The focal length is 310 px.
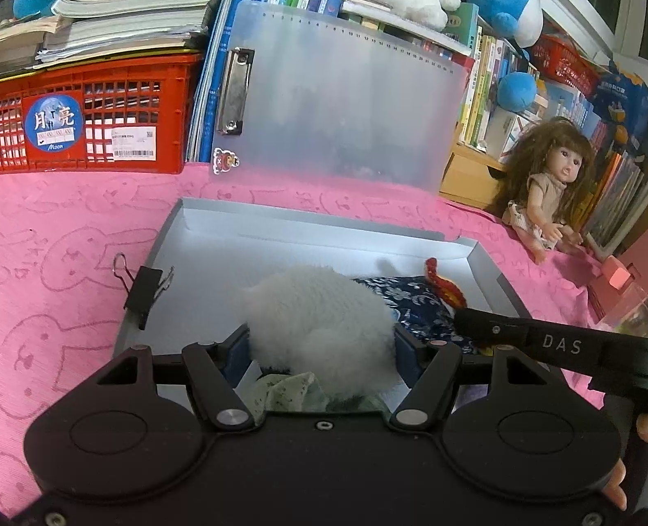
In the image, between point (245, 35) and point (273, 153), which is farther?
point (273, 153)

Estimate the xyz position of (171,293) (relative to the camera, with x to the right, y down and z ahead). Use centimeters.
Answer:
(-10.3, 2.1, 18.7)

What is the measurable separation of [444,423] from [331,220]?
0.222m

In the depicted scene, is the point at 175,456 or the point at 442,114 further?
the point at 442,114

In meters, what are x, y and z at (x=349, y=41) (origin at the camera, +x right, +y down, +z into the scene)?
(0.030, -0.261, 0.290)

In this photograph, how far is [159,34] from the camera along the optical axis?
0.677 feet

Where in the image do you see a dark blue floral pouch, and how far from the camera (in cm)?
(411, 296), 20.9 cm

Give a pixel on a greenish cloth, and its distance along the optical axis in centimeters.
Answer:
(284, 389), 11.4 centimeters

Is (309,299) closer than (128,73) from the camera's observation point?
Yes

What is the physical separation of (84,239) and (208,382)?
9.01 inches

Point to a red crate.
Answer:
(91, 119)

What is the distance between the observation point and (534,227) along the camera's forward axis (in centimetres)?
40.4

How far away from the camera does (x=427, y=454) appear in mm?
48

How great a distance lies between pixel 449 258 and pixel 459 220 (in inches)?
5.34

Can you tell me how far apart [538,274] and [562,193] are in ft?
0.595

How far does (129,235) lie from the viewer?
227 mm

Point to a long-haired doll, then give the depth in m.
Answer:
(547, 189), 0.401 m

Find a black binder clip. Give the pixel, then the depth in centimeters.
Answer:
[143, 290], 15.1 centimeters

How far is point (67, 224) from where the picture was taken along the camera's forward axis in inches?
8.29

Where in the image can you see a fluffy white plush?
[317, 316]

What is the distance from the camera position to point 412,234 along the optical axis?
0.942 ft

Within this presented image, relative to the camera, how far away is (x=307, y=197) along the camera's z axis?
1.162 ft

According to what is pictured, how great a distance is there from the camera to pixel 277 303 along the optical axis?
140mm
